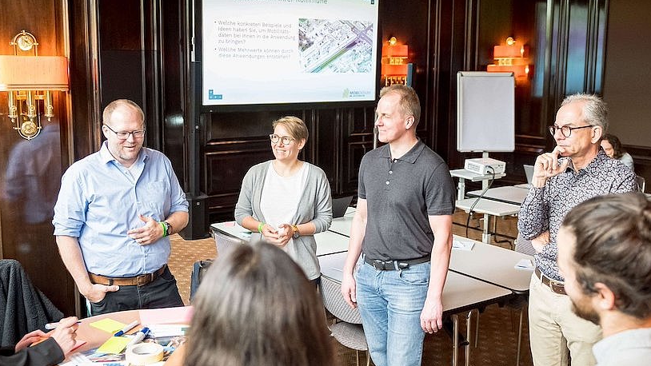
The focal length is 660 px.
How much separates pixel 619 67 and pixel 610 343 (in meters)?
7.33

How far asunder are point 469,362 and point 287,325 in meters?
3.36

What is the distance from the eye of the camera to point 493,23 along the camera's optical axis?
8.96 m

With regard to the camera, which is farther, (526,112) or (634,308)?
(526,112)

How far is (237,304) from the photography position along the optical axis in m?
1.07

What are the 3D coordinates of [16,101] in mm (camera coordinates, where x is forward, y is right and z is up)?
(3748, -1801, 473)

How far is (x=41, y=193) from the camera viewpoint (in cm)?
392

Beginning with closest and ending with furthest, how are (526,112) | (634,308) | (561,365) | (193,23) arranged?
(634,308)
(561,365)
(193,23)
(526,112)

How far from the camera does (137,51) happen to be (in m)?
6.76

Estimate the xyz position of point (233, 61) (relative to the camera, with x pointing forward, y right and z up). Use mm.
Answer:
(7264, -1023, 1339)

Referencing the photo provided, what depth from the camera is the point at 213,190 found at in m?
7.55

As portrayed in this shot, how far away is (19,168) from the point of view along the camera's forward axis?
12.6 ft

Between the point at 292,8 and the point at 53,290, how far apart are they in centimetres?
462

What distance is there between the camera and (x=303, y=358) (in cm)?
109

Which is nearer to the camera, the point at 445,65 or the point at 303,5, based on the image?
the point at 303,5

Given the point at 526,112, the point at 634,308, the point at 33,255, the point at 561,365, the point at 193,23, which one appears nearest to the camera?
the point at 634,308

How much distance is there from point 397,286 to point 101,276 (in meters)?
1.36

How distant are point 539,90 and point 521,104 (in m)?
0.33

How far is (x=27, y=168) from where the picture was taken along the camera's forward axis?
385 cm

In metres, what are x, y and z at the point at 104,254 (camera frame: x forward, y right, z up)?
(3.02, -1.02, -0.33)

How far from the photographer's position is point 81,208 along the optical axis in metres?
3.00

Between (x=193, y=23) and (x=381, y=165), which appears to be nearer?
(x=381, y=165)

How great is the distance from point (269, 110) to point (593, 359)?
5463 mm
